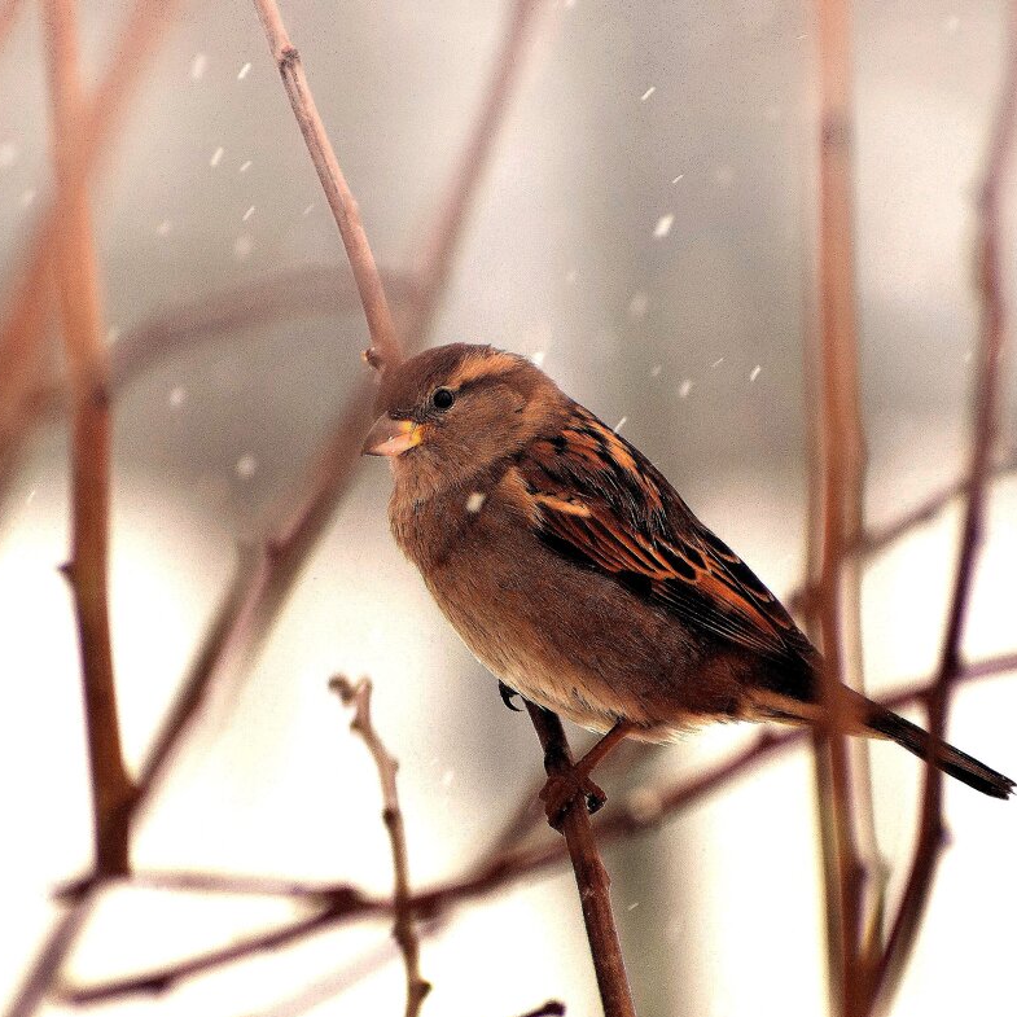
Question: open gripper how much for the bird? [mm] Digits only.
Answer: 57

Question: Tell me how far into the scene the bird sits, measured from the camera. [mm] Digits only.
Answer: 480

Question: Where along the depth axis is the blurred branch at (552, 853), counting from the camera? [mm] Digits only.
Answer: 359

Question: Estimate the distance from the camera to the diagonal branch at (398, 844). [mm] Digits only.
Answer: 354

